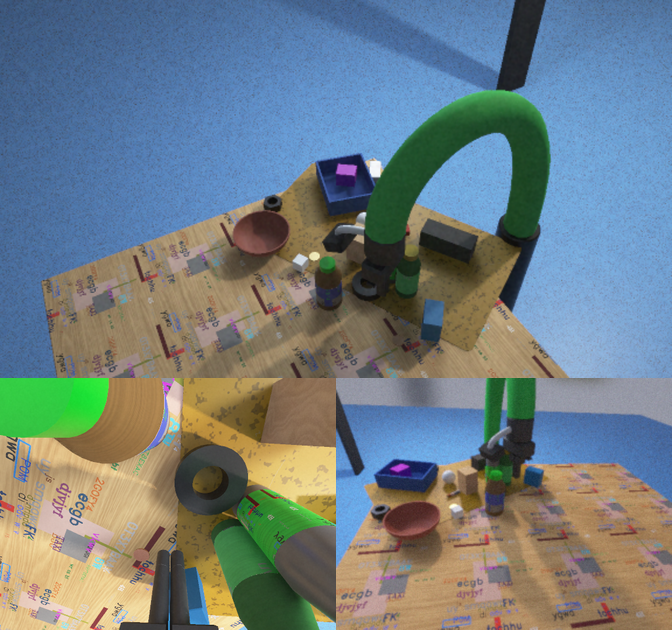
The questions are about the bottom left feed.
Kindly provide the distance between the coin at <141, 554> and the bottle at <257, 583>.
5.4 in
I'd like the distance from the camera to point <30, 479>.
6.3 in
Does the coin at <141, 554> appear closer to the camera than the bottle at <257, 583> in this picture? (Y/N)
N
